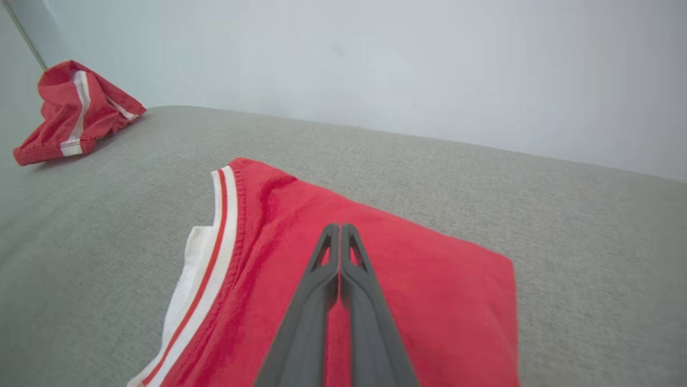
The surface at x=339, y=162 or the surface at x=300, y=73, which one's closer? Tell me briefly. The surface at x=339, y=162 is in front.
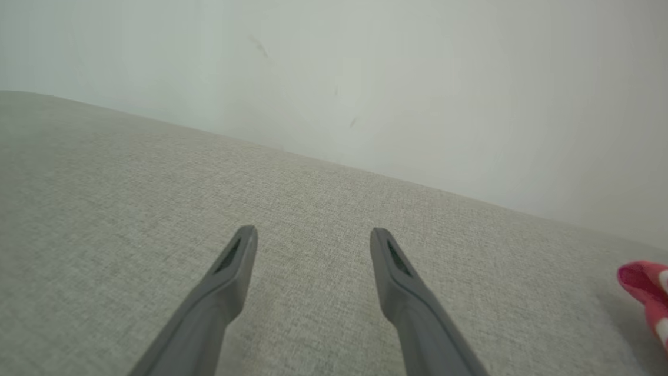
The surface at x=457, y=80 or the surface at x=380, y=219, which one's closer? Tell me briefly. The surface at x=380, y=219 is in front.
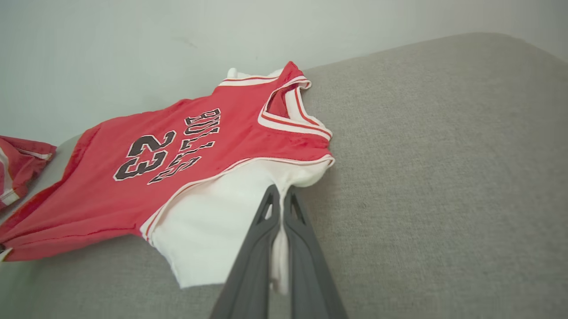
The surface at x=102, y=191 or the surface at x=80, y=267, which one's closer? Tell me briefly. The surface at x=80, y=267 is in front.
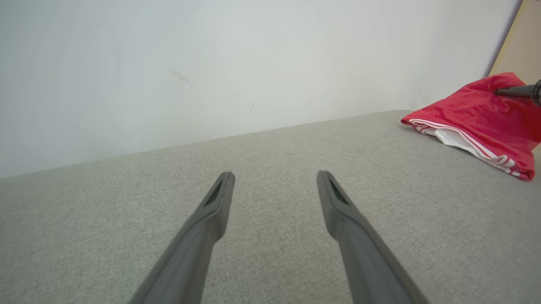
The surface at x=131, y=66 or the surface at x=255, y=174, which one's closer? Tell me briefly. The surface at x=255, y=174 is in front.
